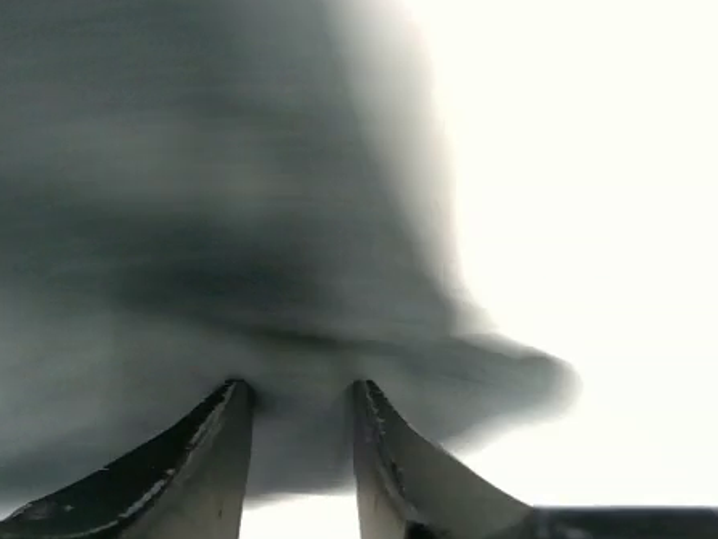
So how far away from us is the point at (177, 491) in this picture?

About 0.08 metres

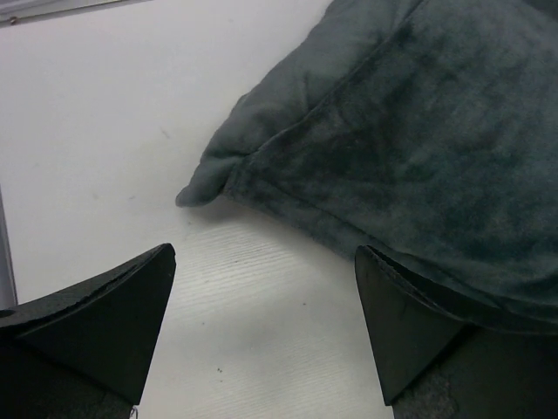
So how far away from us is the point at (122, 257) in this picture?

About 0.38 metres

